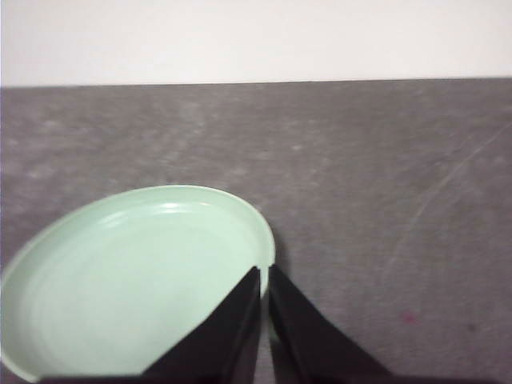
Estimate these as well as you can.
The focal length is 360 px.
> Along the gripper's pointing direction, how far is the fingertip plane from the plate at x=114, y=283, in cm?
The plate at x=114, y=283: 13.4 centimeters.
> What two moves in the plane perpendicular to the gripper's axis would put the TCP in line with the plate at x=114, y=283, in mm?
Move 116 millimeters to the left and 98 millimeters down.
